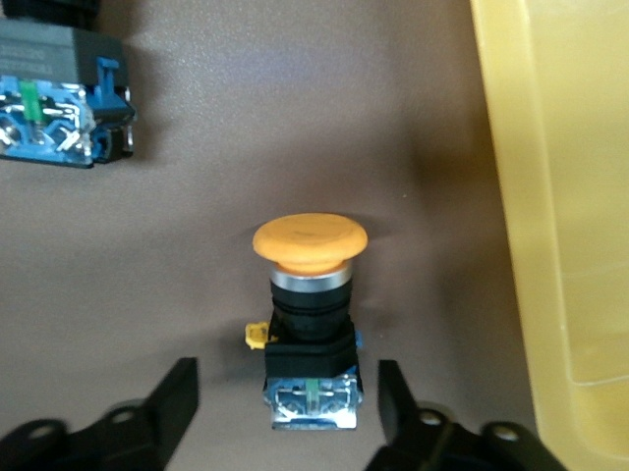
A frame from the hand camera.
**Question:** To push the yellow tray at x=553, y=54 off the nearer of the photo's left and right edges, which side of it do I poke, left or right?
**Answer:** Left.

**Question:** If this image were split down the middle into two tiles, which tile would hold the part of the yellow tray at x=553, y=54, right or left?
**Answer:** Right.

